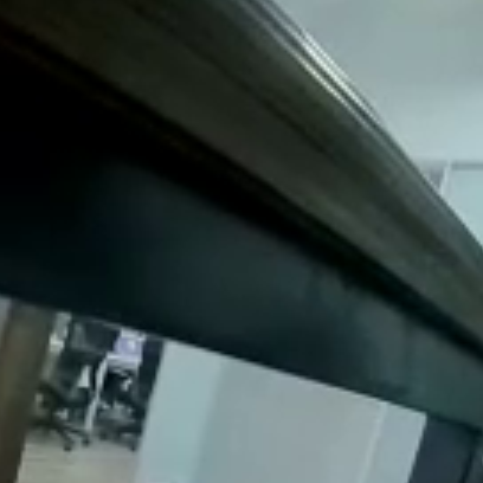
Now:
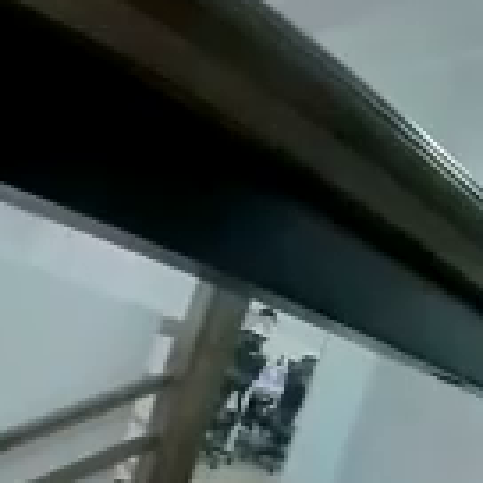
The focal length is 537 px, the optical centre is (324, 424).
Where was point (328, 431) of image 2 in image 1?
[189, 401]
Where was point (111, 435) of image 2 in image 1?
out of view
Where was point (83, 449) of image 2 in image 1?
out of view
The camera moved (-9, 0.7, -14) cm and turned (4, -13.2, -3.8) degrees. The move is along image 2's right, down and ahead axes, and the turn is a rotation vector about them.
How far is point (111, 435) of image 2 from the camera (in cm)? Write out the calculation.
Same point in image 1: out of view, so can't triangulate
Depth: about 151.4 cm
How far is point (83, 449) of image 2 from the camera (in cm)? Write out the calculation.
Same point in image 1: out of view, so can't triangulate
Depth: about 146.8 cm
